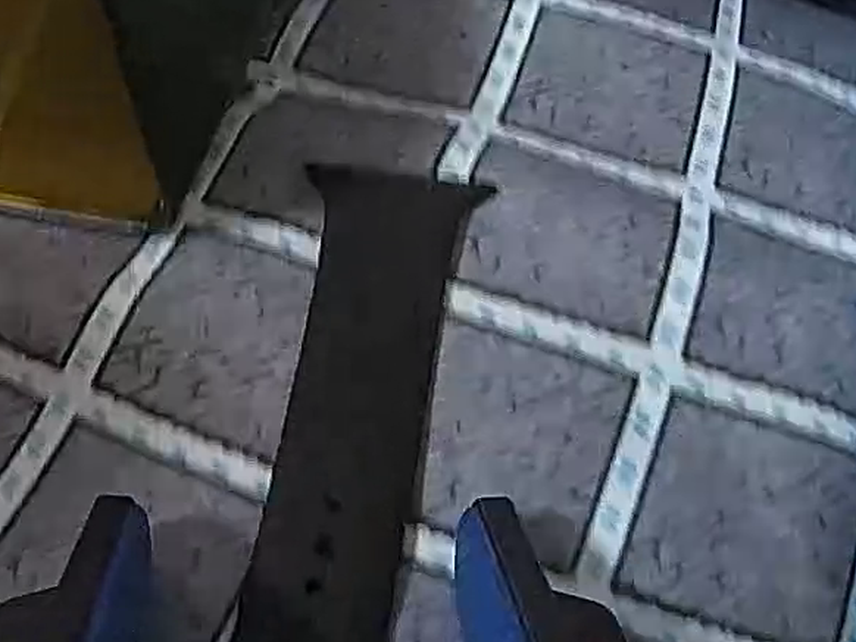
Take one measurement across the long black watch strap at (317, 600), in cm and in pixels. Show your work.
True size: about 2.1 cm
Opposite edges: (242, 585), (391, 615)
Apparent size = sqrt((391 - 242)^2 + (615 - 585)^2) = 152 px
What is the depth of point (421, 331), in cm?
14.2
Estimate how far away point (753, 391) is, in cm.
13.0
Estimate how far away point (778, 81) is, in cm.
16.4
